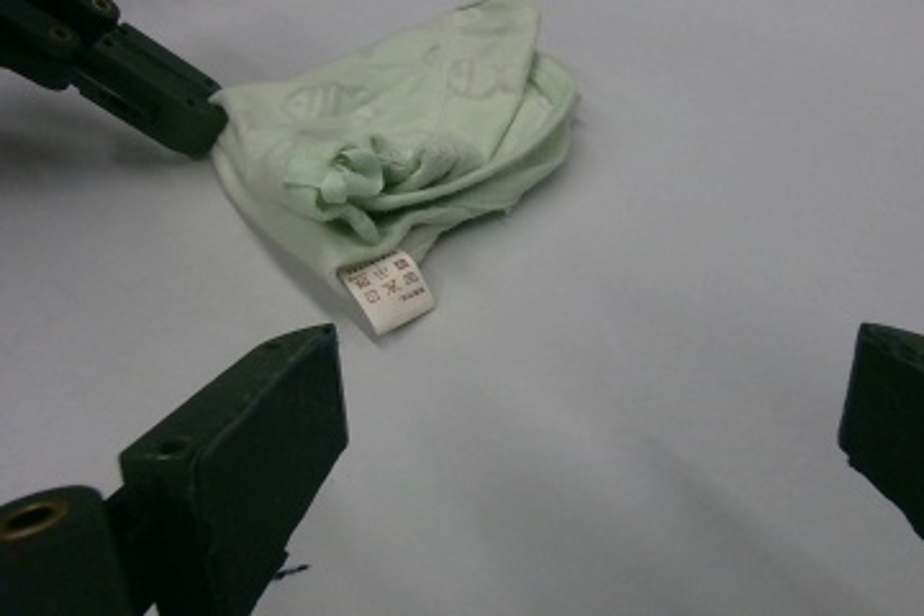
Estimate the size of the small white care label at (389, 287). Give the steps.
Physical size: about 1.9 cm
Edge pixels: (359, 303), (419, 273)
Size in the image = sqrt((419 - 359)^2 + (303 - 273)^2) = 67 px
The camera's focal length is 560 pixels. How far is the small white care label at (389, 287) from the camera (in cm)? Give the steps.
Depth = focal length * physical size / size in the image = 560 * 1.9 / 67 = 15.9 cm
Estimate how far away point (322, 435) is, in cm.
8.0
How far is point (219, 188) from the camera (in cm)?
19.7
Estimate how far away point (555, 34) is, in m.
0.279
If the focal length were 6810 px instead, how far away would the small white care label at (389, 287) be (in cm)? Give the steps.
Depth = focal length * physical size / size in the image = 6810 * 1.9 / 67 = 193.1 cm
